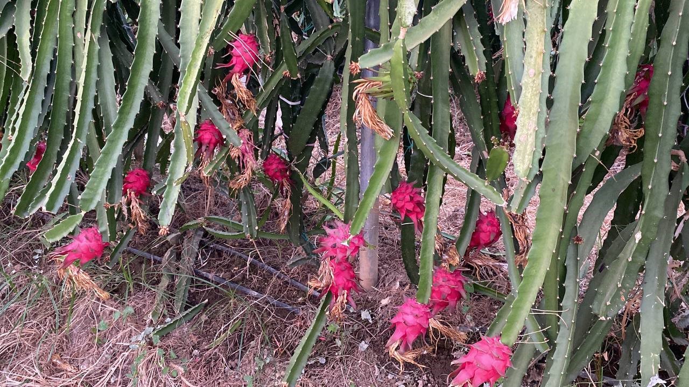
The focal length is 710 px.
1. Find the true width of the ridged cactus stem seen at (441,139). Tell me briefly.
0.04 m or so.
2. For this image, determine the depth of the ridged cactus stem seen at (441,139). Answer in a sentence.
It's roughly 1.30 m from the lens.
3. Before I go further, how long is the pink dragon fruit seen at (82,248)? Tell me briefly.
Roughly 0.11 m at its longest.
4. At what distance from the camera does the black irrigation pipe seen at (223,283) appear? Answer in a sentence.
Its depth is about 1.89 m.
